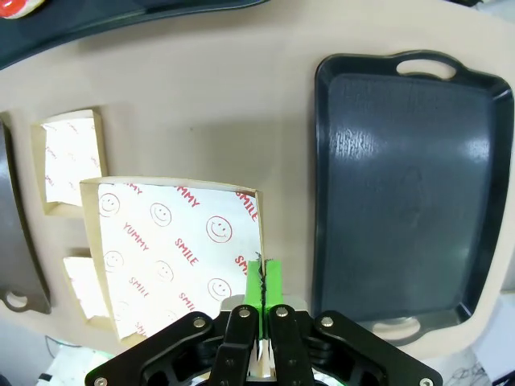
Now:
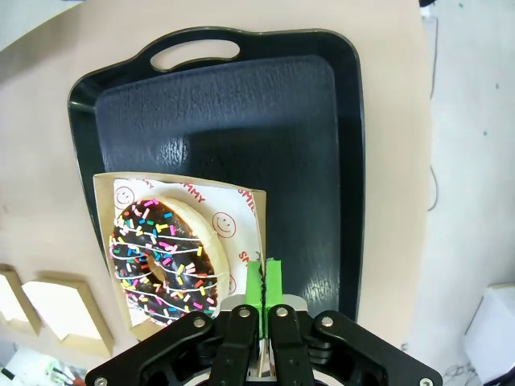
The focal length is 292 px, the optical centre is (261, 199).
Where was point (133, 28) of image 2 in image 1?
[371, 29]
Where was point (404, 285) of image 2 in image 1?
[506, 254]
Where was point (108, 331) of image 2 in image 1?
hidden
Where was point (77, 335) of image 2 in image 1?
hidden
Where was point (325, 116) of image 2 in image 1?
[489, 131]
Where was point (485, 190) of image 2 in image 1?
hidden
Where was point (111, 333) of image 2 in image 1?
hidden
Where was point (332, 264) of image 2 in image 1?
[476, 236]
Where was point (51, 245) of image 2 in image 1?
hidden
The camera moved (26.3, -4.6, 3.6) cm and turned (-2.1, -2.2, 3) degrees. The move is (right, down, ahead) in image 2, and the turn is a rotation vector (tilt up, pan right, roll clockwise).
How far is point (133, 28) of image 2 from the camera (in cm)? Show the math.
In image 1: (371, 29)
Lens distortion: too large to triangulate
Estimated depth: about 24.3 cm
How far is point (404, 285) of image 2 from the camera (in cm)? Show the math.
In image 1: (506, 254)
Lens distortion: too large to triangulate
Estimated depth: about 31.6 cm
